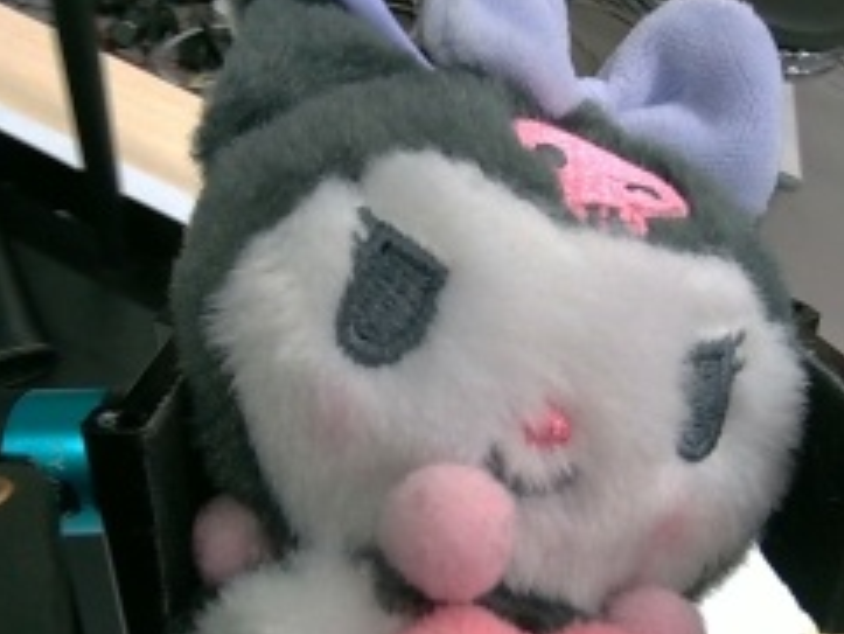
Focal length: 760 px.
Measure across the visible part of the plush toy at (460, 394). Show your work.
Physical size ≈ 6.7 cm
Opposite edges: (185, 363), (797, 434)
Size in the image = √((797 − 185)² + (434 − 363)²) = 616 px
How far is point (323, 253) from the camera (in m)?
0.073
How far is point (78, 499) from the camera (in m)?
0.082
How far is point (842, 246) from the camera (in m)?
1.441
